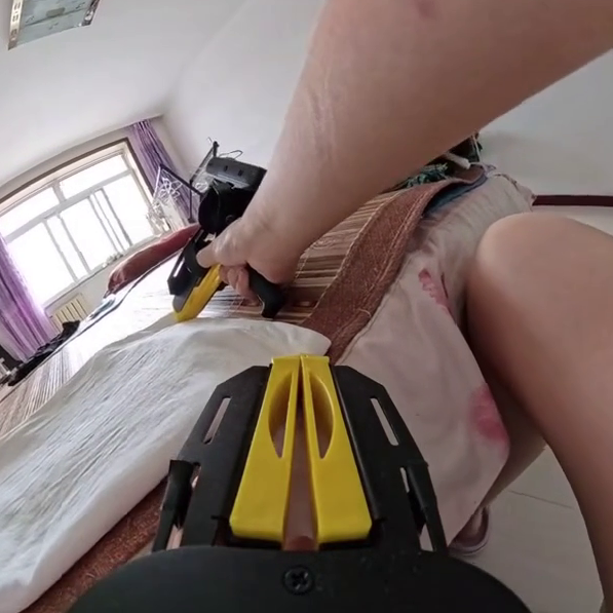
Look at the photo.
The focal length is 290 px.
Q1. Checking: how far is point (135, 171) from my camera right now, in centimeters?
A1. Point (135, 171) sits about 479.4 cm away.

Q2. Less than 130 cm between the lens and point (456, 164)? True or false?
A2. true

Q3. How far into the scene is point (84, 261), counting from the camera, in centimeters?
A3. The camera is 433.1 cm from point (84, 261).

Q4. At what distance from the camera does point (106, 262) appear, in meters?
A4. Roughly 4.501 m from the viewpoint.

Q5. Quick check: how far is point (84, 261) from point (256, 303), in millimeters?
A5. I get 5626 mm.

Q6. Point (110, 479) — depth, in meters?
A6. Around 0.161 m.

